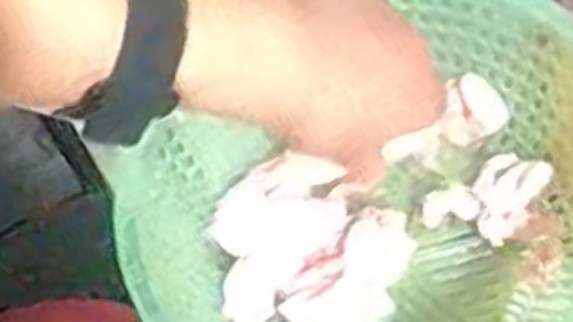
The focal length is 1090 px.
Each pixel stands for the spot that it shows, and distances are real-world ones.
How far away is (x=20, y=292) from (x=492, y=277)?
237 mm

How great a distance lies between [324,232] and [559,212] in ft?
0.403

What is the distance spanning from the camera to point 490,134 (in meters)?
0.589

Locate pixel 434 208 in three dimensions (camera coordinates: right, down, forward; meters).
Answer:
(0.079, 0.026, 0.577)

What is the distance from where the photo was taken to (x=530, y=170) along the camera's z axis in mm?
571

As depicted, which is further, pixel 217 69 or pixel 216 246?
pixel 216 246

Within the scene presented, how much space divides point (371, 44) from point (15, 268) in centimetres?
19.5

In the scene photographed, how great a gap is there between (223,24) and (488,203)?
0.234 meters

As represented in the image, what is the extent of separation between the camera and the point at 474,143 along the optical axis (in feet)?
1.942

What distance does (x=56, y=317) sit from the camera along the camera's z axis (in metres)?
0.516

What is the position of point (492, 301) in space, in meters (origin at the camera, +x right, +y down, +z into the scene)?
(0.106, 0.072, 0.557)

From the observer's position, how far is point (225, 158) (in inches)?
22.39

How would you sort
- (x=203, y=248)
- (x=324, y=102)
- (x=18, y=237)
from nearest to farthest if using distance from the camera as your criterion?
(x=324, y=102), (x=18, y=237), (x=203, y=248)

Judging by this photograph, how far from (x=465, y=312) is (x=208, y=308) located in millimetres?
132

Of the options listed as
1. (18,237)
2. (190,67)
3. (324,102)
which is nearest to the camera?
(190,67)

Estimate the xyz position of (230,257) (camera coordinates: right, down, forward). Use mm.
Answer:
(-29, 50, 567)

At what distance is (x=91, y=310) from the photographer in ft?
1.749

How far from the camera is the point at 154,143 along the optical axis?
53.1 centimetres

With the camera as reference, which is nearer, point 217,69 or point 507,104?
point 217,69

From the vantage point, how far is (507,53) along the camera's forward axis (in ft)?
1.822

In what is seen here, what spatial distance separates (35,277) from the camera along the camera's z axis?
0.509 m

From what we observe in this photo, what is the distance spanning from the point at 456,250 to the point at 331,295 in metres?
0.073

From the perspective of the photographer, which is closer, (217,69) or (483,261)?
(217,69)
